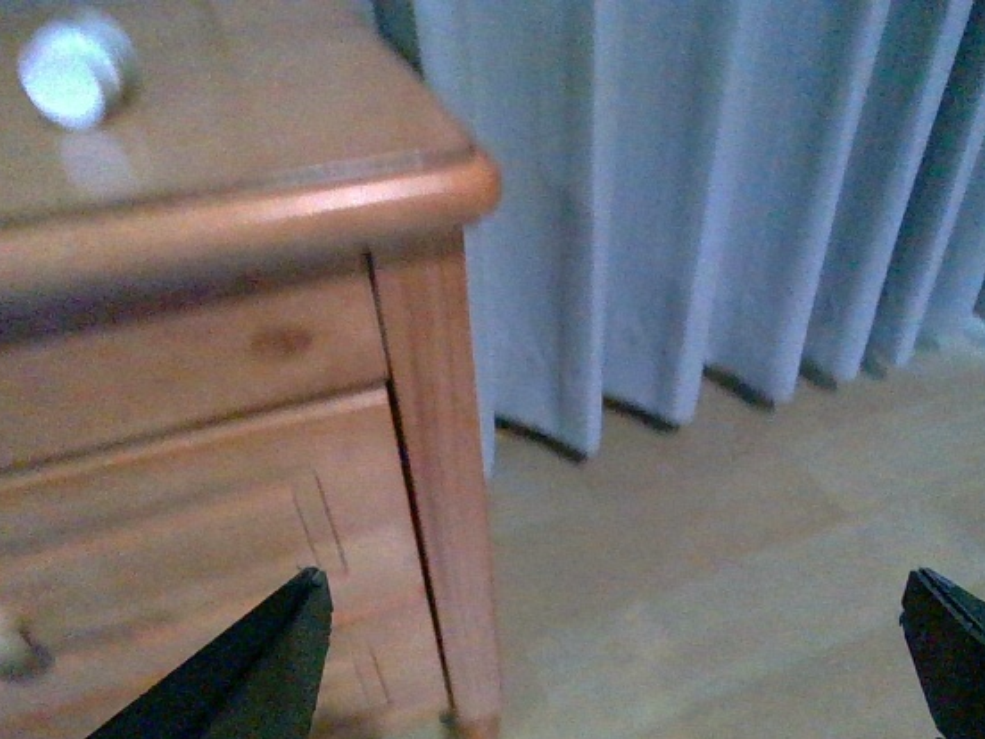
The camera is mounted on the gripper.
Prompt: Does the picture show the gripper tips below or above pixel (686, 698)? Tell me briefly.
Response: In the picture, the gripper tips are above pixel (686, 698).

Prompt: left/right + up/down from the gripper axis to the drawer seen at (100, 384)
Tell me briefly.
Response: Go 6.8 inches left and 1.7 inches down.

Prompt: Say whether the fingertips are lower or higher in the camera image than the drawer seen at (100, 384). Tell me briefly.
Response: In the camera image, the fingertips appear lower than the drawer seen at (100, 384).

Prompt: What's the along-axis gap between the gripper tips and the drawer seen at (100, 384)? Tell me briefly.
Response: 6.2 inches.

